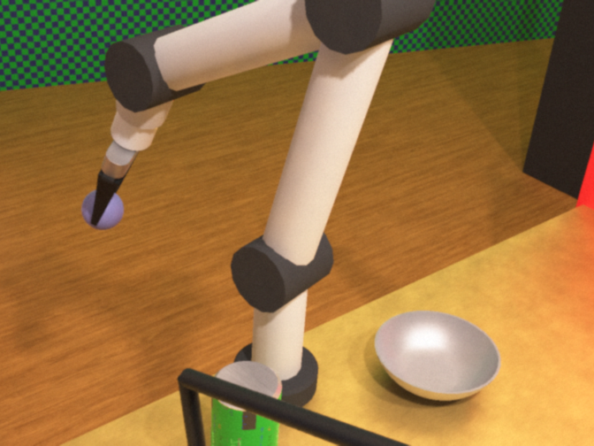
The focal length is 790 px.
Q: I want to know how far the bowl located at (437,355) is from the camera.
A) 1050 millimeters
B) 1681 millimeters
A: A
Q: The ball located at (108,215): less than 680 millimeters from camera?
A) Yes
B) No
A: B
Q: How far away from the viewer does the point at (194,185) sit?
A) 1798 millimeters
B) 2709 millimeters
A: B
